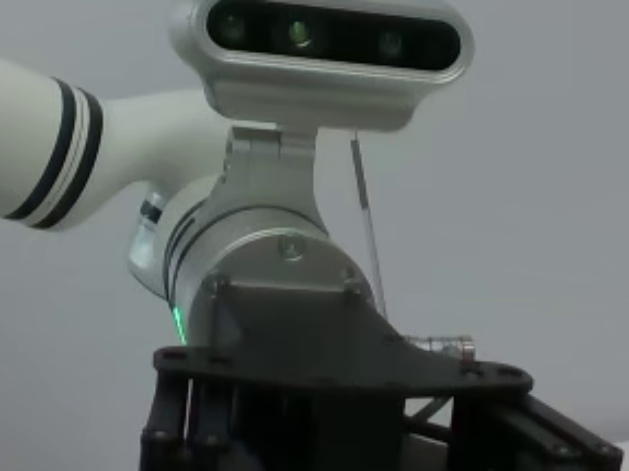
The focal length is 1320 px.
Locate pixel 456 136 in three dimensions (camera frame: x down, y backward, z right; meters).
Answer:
(-0.061, -0.815, 0.088)

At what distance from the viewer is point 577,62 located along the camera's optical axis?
0.81 metres

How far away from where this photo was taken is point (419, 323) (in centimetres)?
82.9

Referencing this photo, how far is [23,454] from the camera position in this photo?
2.721 ft

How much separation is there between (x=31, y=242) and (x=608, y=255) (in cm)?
35.6

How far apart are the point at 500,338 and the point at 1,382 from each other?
310 millimetres

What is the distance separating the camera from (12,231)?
811 mm

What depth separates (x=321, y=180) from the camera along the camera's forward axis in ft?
2.68

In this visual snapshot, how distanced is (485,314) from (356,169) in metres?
0.12

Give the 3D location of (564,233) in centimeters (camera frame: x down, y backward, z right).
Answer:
(-0.2, -82.7, 15.5)

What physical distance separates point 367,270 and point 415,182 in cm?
6.2

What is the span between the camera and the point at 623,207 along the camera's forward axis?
0.83m

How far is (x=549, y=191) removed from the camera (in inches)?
32.38

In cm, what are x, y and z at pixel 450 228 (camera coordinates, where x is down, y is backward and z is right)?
(-0.4, -82.2, 8.4)

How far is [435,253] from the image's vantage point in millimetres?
824

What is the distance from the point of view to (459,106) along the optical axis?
2.665 feet

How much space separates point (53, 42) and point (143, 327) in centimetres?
18.3
